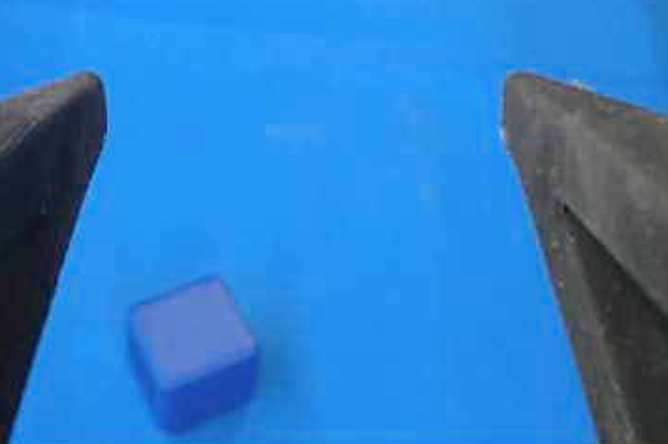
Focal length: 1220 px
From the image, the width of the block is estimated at 4.5 cm.
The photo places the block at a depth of 45.4 cm.
